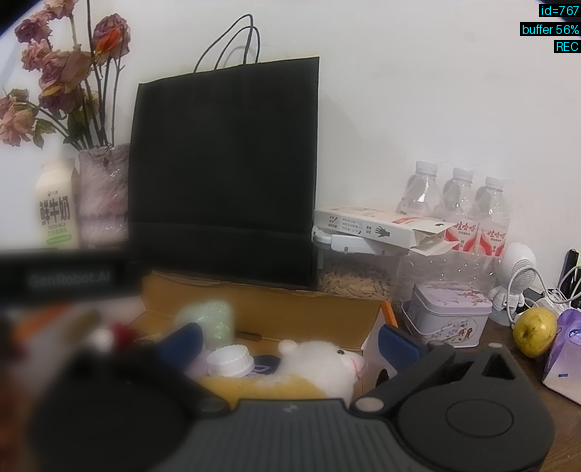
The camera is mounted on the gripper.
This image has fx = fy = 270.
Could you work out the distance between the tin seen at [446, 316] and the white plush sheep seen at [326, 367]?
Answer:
20.6 cm
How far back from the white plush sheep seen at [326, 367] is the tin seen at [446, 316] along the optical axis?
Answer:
12.4 cm
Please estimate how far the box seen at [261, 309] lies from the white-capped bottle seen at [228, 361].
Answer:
9.8 cm
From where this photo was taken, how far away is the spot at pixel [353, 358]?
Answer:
18.0 cm
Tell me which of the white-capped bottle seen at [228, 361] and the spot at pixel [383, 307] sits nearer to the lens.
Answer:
the white-capped bottle seen at [228, 361]
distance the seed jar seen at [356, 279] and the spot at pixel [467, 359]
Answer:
25.4 cm
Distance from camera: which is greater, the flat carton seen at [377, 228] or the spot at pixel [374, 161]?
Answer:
the spot at pixel [374, 161]
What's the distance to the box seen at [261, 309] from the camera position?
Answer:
30.0 cm
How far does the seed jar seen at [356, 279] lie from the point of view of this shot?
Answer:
32.6 cm
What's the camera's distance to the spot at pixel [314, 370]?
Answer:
15.3 cm
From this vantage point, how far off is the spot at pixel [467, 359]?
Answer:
7.3 cm
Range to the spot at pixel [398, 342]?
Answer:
10.7 cm
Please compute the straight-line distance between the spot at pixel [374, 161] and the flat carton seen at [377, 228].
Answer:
15.2 cm
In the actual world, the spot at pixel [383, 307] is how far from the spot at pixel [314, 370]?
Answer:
13.7 cm
